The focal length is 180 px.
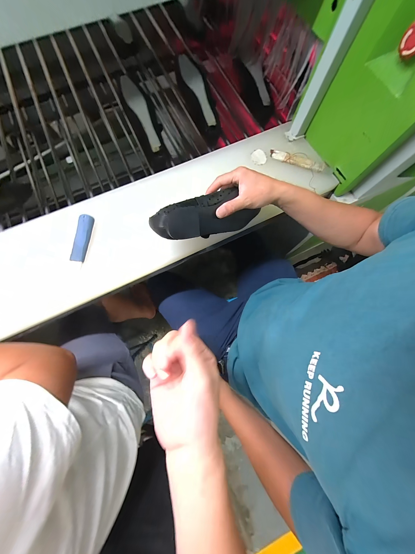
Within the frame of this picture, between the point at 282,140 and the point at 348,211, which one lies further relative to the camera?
the point at 282,140

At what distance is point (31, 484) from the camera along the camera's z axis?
0.622ft

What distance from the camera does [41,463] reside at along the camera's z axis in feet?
0.672

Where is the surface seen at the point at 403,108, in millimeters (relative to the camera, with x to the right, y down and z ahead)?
(360, -309, 335)

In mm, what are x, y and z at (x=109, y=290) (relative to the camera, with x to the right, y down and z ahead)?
(-229, 30, 424)

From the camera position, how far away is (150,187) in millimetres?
509

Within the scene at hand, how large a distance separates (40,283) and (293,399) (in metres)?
0.563

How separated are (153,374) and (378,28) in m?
0.631

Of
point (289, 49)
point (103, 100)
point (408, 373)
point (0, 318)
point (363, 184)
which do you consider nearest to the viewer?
point (408, 373)

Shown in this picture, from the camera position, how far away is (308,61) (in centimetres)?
44.6

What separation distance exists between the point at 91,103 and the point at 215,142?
0.648 meters

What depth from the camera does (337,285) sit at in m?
0.291

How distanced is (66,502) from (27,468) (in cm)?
11.2

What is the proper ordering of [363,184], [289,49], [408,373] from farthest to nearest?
[289,49] → [363,184] → [408,373]

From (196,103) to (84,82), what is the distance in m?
0.574

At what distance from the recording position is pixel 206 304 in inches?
21.88

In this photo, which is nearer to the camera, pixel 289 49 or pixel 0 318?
pixel 0 318

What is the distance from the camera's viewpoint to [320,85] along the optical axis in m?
0.412

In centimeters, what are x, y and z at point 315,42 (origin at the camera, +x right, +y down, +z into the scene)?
(23.7, -51.3, 39.9)

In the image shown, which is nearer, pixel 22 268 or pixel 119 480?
pixel 119 480

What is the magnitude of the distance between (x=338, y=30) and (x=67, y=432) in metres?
0.791

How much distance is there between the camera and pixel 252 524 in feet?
2.928

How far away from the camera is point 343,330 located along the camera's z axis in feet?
0.699
